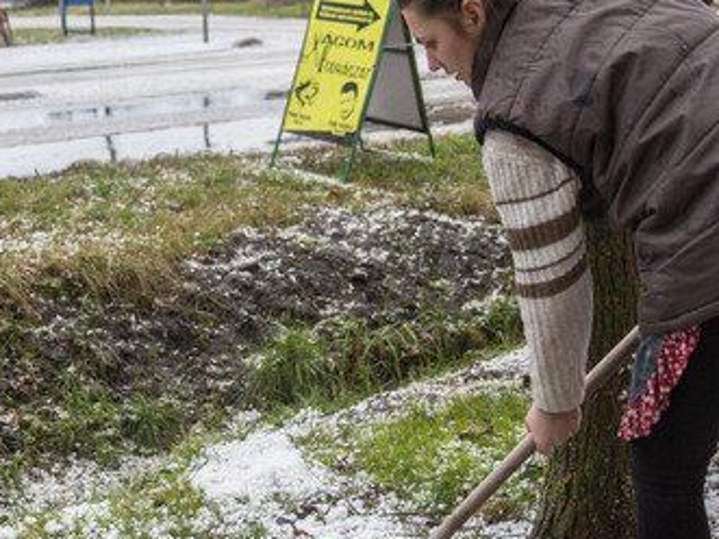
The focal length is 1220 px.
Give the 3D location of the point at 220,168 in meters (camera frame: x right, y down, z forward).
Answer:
(-0.93, -0.67, 8.08)

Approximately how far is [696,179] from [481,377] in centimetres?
297

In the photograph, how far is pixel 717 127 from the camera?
226cm

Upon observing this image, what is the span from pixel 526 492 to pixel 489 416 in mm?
747

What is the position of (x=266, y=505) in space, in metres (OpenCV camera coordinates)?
(-0.30, 0.74, 3.85)

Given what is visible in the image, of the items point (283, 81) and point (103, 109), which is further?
point (283, 81)

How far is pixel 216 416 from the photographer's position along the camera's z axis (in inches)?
208

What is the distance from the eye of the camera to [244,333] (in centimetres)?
583

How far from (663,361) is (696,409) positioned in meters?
0.11

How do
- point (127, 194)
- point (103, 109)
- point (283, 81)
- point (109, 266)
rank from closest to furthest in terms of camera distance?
1. point (109, 266)
2. point (127, 194)
3. point (103, 109)
4. point (283, 81)

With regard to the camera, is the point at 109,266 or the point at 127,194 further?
the point at 127,194

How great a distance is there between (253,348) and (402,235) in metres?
1.40

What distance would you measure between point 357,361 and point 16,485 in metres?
1.78

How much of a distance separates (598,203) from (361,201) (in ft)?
15.8

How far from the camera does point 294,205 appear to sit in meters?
7.01

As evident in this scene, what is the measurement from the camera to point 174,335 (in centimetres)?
568

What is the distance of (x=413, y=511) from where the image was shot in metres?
3.77

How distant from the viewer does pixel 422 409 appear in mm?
4692

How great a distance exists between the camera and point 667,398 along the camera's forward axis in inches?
94.9

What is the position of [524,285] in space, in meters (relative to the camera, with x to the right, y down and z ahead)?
(0.31, 0.03, 2.39)

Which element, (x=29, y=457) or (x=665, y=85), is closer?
(x=665, y=85)

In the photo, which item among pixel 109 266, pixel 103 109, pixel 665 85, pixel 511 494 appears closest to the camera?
pixel 665 85

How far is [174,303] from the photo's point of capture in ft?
19.0
